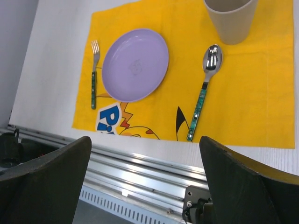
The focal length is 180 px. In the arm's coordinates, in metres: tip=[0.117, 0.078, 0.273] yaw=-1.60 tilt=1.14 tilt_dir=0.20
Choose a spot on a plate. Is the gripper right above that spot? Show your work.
Plate: pixel (136, 64)
Going straight down, the gripper lands at: (202, 147)
Gap right in the picture ≈ -0.163 m
Gap up in the picture ≈ 0.223 m
Picture right, in the arm's axes = (cos(yaw), sin(yaw)) = (cos(-1.60), sin(-1.60)) = (-0.029, -1.000)
Picture up, in the arm's axes = (-sin(yaw), cos(yaw)) = (1.000, -0.029)
Move = gap right × picture right + gap up × picture up = -0.163 × (-0.029, -1.000) + 0.223 × (1.000, -0.029) = (0.228, 0.157) m
Goal = tip + move = (0.117, 0.078) + (0.228, 0.157) = (0.345, 0.235) m
Distance to move = √(0.228² + 0.157²) = 0.277 m
Lined up (within 0.02 m)? 0.277 ≥ 0.02, so no
